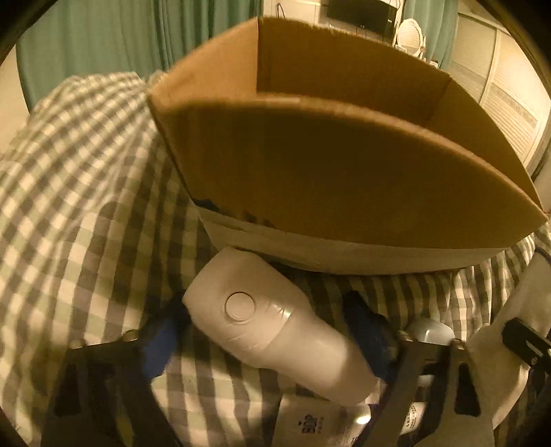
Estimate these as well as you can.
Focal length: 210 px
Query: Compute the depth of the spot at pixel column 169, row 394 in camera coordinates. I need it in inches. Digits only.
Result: 2.9
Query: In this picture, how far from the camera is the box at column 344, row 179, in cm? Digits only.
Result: 5.0
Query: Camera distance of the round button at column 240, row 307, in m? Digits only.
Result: 0.074
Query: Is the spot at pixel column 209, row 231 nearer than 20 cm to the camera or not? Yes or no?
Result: Yes.
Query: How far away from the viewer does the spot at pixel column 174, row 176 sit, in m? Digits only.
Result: 0.151
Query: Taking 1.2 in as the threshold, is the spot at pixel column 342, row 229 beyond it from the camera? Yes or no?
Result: Yes.
